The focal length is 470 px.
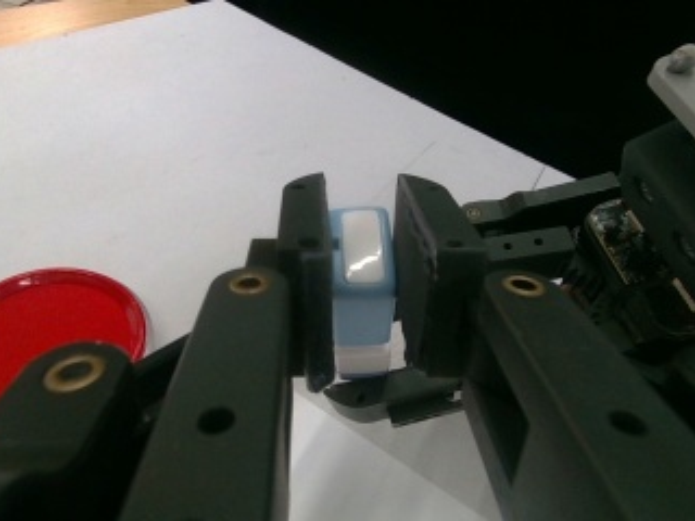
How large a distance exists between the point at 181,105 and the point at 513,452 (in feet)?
1.147

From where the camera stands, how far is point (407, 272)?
3.82 inches

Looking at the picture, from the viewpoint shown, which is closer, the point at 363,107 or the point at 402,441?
the point at 402,441

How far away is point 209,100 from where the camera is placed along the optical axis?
36.8cm

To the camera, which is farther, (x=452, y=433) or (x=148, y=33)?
(x=148, y=33)

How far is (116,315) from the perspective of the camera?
20.3 cm

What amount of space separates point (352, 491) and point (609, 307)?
0.397 feet

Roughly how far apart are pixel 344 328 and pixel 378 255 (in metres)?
0.019

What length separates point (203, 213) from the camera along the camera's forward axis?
27.9 centimetres

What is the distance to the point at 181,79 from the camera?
0.377 metres

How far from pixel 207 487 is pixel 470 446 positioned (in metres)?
0.202

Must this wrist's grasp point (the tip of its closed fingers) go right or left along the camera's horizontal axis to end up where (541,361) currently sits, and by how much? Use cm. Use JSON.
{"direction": "right", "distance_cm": 2.5}

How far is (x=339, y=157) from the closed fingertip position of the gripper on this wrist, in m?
0.265

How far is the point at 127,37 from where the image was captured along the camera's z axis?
39.8 centimetres

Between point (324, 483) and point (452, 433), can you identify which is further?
point (452, 433)

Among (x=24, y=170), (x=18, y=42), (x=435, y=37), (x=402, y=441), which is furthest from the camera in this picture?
(x=435, y=37)

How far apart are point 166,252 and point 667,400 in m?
0.234

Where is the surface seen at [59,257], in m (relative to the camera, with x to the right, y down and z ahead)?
(-0.145, -0.002, 0.230)

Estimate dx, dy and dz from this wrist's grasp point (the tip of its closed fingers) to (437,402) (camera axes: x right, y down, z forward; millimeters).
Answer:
(27, 48, 37)

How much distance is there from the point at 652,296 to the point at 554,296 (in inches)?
3.23

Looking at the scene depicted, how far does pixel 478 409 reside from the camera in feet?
0.270

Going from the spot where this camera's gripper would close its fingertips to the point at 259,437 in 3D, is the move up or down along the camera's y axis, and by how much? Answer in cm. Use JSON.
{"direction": "down", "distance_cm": 2.4}

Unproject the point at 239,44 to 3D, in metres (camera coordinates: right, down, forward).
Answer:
(-0.105, -0.210, 0.452)

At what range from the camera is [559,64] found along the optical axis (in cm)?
70.6

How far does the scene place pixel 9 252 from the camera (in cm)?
22.3

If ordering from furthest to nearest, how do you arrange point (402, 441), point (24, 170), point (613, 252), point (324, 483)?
1. point (24, 170)
2. point (402, 441)
3. point (324, 483)
4. point (613, 252)

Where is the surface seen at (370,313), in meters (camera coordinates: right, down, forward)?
(0.005, 0.011, 0.102)
